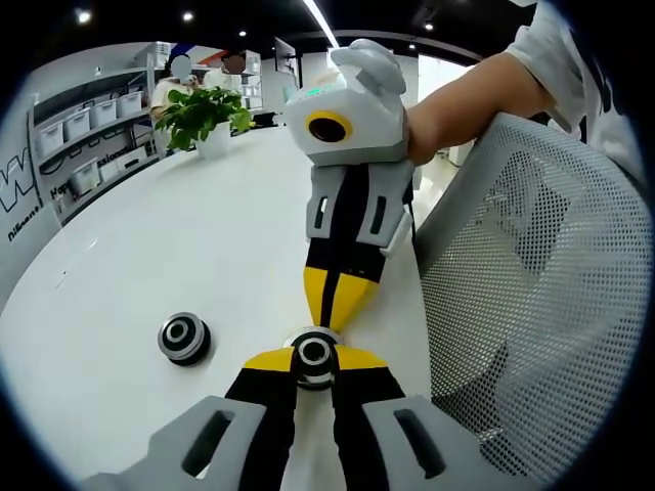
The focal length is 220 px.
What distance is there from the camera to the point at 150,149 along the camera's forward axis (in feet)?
5.97

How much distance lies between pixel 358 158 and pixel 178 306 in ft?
0.66

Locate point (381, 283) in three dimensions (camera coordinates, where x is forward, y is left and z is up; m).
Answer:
(0.193, -0.053, -0.032)

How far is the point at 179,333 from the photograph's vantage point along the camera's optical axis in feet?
0.41

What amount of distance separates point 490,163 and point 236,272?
284mm

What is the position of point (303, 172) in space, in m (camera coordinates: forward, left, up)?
(0.446, 0.042, 0.166)

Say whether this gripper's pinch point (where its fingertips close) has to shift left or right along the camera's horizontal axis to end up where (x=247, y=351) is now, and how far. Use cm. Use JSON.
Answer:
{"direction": "left", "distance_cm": 5.9}

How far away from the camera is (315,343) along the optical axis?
0.419 feet

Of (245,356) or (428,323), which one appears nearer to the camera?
(245,356)

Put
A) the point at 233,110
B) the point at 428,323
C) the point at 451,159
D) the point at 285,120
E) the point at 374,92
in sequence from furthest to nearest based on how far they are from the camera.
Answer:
the point at 451,159 → the point at 233,110 → the point at 428,323 → the point at 285,120 → the point at 374,92

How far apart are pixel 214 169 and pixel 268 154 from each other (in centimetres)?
17.3

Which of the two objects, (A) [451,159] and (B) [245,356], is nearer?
(B) [245,356]

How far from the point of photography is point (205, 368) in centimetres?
12.4

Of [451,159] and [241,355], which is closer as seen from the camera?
[241,355]

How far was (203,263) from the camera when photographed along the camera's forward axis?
217 mm

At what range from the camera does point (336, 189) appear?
0.16 metres

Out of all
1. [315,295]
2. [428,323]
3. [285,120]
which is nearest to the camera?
[285,120]

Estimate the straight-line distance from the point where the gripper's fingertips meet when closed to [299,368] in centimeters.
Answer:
2.2

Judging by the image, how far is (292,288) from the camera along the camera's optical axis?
0.620 feet

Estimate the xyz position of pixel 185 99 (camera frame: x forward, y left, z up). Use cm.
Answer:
(52.1, 49.2, 53.7)

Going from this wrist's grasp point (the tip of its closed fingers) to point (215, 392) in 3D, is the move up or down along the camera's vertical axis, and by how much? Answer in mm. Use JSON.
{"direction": "down", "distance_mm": 38}

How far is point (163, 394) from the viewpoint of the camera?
9.9 centimetres

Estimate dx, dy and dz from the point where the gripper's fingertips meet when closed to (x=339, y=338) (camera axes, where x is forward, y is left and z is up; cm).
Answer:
(1.8, -0.7, 0.0)

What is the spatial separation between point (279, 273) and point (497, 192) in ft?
0.75

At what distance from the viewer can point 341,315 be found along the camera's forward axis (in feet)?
0.45

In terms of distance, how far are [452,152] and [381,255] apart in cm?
405.2

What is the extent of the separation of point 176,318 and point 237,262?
0.09 meters
